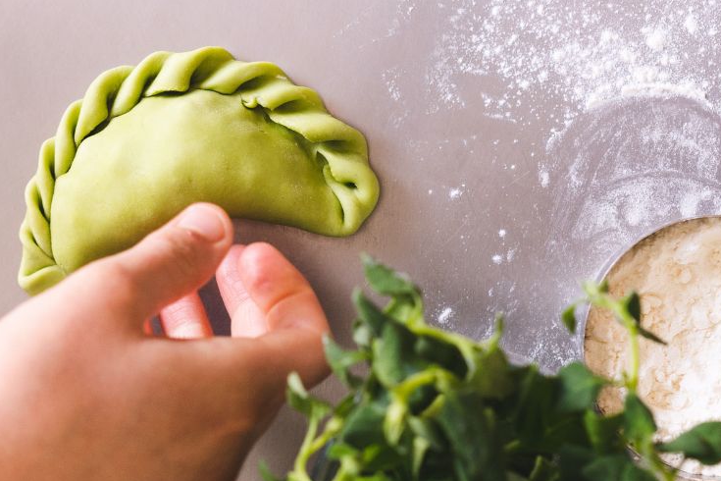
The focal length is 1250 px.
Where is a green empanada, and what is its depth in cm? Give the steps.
Pixel: (187, 158)
Edges: (25, 187), (358, 133)
Apparent span = √((358 - 25)² + (187 - 133)²) = 337 px
Physical span ≈ 12.0 cm
Distance = focal length · physical span / apparent span = 1250 · 12.0 / 337 = 44.5 cm
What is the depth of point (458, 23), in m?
0.46
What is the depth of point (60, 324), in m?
0.32
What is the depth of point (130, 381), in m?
0.32
